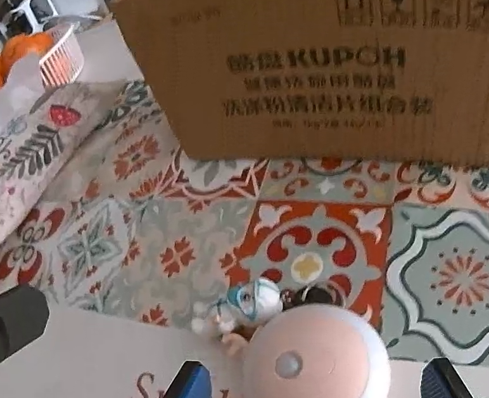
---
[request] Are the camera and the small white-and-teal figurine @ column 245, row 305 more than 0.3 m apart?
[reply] no
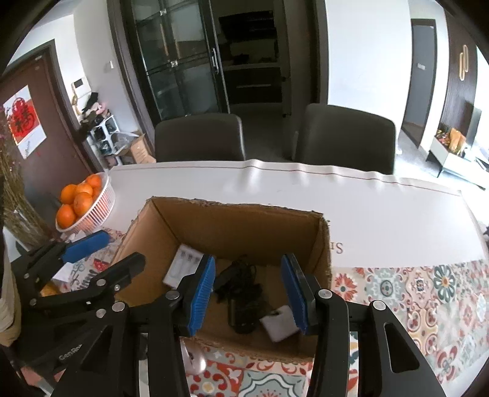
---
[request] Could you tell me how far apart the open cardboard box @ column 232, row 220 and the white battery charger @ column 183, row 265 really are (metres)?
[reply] ~0.134 m
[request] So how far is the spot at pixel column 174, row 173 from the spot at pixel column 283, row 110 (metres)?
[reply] ~1.185 m
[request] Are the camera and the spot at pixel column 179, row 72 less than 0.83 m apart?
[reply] no
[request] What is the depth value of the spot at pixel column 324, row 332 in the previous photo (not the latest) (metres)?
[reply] ~0.165 m
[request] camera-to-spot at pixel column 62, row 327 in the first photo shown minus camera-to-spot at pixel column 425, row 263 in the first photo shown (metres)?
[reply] ~0.061 m
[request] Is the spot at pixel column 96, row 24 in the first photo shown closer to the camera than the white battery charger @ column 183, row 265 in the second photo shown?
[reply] no
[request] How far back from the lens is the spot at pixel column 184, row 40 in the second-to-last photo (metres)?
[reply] ~0.225 m
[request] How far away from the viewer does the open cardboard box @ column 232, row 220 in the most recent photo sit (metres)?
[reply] ~0.227 m
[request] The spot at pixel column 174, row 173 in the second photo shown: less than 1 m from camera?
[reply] yes
